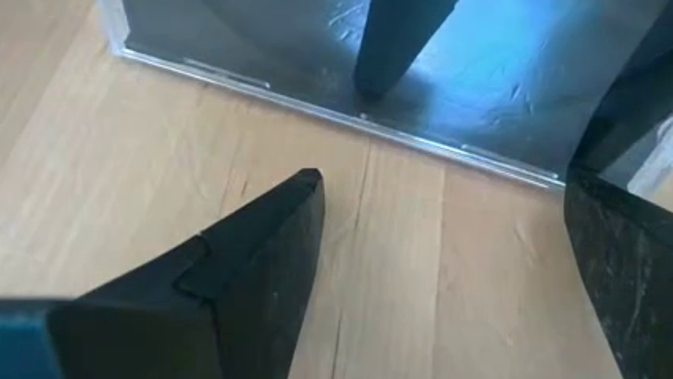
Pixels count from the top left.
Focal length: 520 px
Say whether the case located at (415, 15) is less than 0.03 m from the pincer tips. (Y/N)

N.

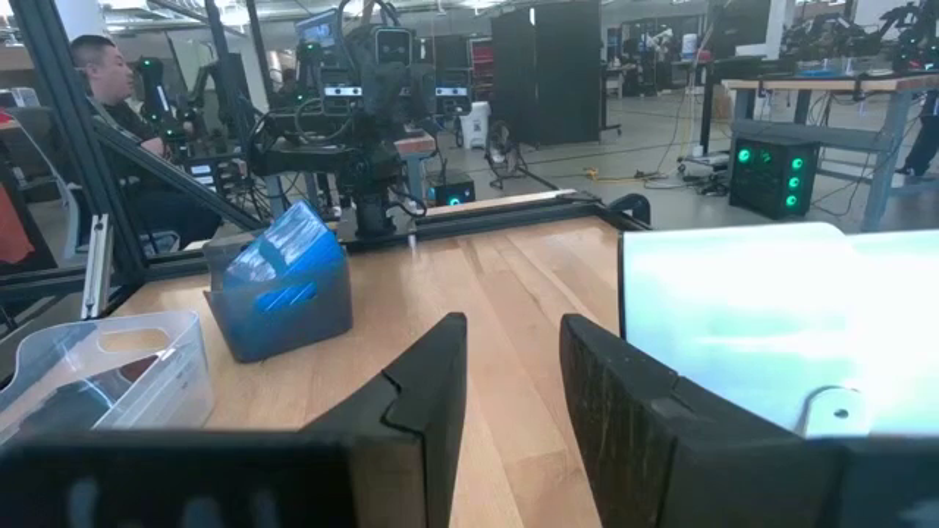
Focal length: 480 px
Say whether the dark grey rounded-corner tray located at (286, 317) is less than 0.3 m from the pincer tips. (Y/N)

N.

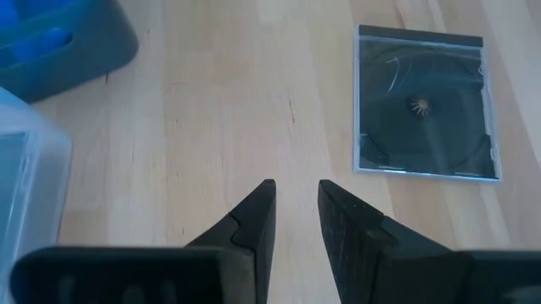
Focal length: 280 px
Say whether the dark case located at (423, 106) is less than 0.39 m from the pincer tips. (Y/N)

Y.

